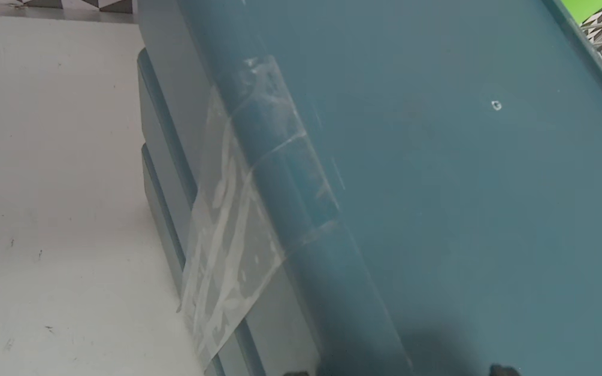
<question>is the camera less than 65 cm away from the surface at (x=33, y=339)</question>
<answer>Yes</answer>
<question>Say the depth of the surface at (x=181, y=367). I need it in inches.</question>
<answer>11.2 in, roughly.</answer>
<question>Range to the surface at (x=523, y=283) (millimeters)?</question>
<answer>Somewhere near 111 mm.</answer>
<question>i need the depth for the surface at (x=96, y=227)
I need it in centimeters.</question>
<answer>The camera is 30.4 cm from the surface at (x=96, y=227).</answer>
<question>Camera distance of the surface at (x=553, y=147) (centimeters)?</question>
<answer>14.2 cm from the camera.</answer>
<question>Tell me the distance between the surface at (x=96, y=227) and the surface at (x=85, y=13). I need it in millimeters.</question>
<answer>About 192 mm apart.</answer>
